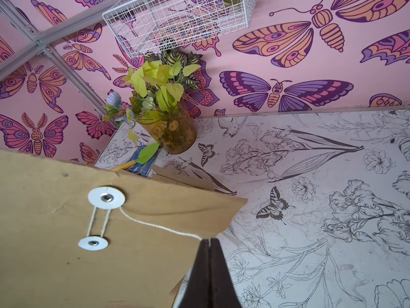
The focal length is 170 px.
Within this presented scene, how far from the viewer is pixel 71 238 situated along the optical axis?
0.150m

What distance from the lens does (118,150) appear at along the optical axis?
77.5cm

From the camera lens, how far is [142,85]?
467 millimetres

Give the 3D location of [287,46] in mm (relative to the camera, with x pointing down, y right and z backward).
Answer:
(-261, 215, -441)

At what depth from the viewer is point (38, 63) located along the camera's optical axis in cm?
65.4

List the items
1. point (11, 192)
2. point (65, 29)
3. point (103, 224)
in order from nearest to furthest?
point (11, 192) → point (103, 224) → point (65, 29)

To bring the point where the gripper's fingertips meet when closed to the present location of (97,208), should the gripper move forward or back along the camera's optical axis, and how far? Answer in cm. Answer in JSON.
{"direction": "forward", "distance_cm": 3.8}

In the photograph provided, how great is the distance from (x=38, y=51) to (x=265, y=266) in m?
0.966

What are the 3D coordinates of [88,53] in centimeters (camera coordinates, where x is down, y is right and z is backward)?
(-34.9, -43.4, -64.7)

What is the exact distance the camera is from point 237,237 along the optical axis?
0.415m

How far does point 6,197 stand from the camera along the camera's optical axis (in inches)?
4.50

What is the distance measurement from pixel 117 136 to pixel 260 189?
0.706m

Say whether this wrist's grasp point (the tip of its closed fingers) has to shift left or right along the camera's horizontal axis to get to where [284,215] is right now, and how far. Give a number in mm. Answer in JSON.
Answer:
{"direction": "right", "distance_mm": 185}

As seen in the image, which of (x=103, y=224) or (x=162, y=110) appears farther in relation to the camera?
(x=162, y=110)

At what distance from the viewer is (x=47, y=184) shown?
11.4 centimetres

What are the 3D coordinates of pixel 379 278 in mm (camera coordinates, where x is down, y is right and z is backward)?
(203, 308, -300)

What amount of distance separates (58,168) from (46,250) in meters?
0.096

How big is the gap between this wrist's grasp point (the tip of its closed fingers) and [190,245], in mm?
100

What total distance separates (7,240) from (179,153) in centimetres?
50.1

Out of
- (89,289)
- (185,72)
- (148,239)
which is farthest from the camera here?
(185,72)

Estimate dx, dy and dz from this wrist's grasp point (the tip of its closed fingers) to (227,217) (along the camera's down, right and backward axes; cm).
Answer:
(0.8, 2.0, -7.2)

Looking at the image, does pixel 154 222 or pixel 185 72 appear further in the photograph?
pixel 185 72

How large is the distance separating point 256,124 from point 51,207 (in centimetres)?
55.2

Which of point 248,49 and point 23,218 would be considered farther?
point 248,49

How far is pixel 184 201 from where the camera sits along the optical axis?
146mm

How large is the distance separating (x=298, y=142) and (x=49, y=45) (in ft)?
3.074

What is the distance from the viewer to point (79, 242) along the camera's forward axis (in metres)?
0.154
